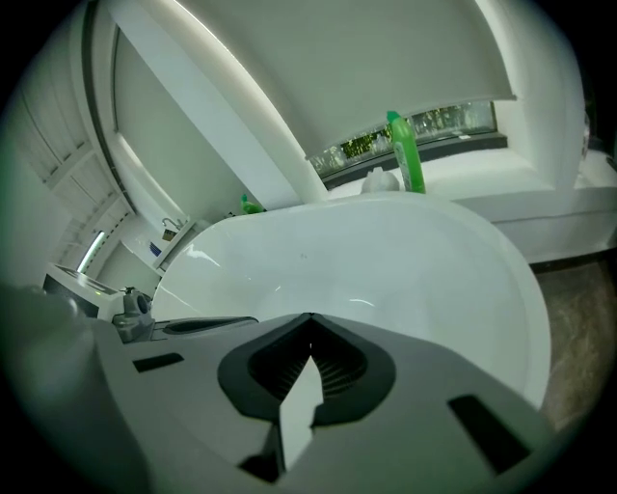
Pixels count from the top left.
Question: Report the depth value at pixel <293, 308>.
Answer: The z-distance from the camera to pixel <293, 308> is 679mm.

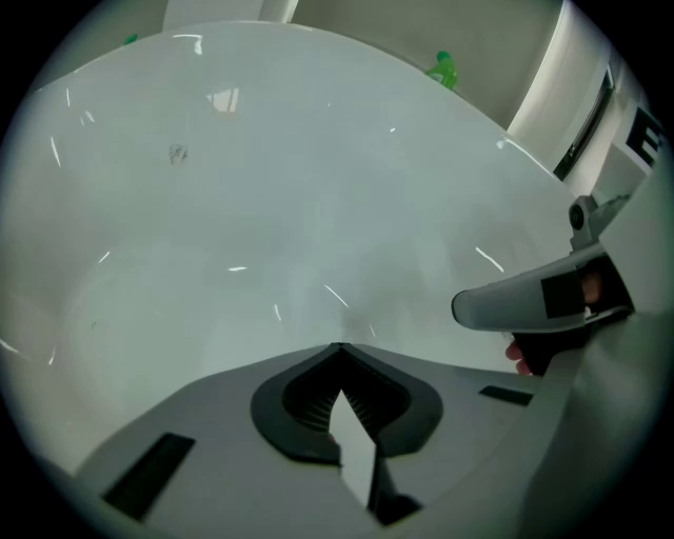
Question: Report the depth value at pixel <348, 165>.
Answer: The z-distance from the camera to pixel <348, 165> is 198mm.

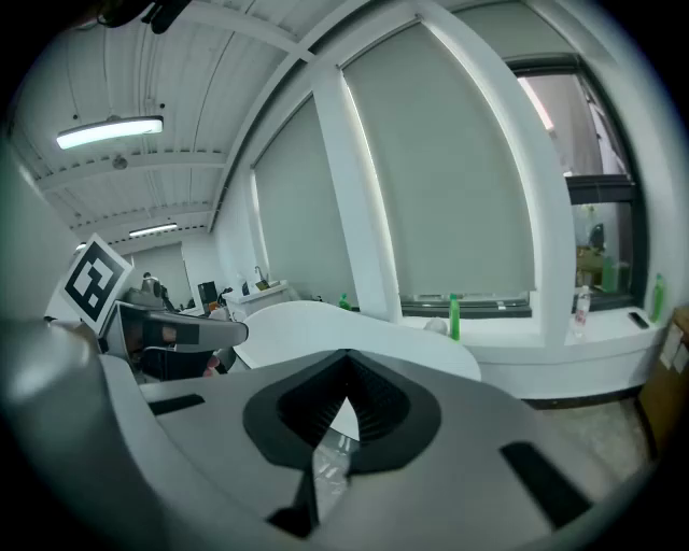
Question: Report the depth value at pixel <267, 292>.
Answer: The z-distance from the camera to pixel <267, 292> is 1317mm.

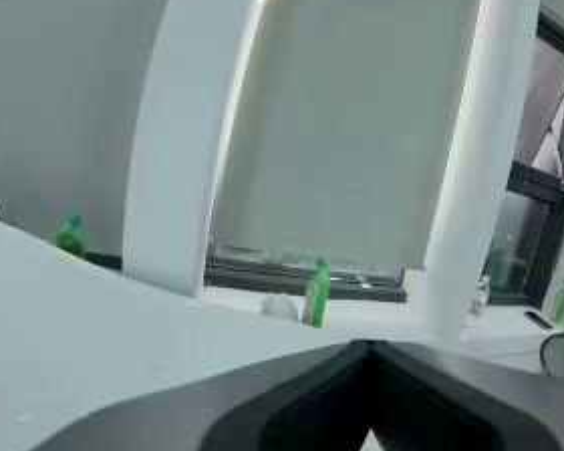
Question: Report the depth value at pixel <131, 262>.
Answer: The z-distance from the camera to pixel <131, 262> is 788mm.

